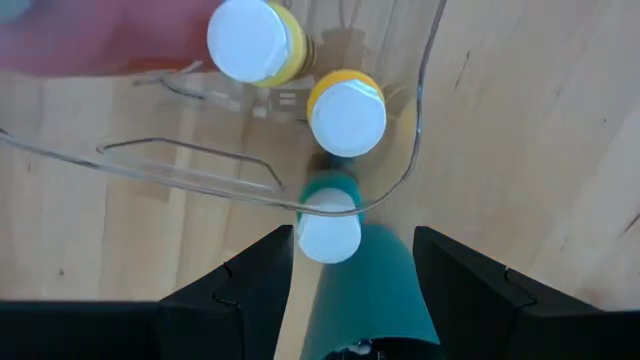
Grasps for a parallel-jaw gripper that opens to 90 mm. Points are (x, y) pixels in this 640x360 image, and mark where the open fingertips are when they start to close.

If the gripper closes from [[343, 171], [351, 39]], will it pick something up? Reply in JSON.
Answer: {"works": true}

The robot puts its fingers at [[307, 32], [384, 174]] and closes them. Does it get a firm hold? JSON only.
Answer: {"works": true}

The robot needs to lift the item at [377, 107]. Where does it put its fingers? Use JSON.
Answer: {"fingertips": [[292, 124], [399, 95]]}

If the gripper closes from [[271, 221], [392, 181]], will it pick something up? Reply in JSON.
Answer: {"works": true}

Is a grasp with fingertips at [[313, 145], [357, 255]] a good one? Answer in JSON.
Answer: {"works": false, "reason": "blocked"}

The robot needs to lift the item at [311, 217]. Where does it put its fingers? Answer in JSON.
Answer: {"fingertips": [[272, 203], [382, 204]]}

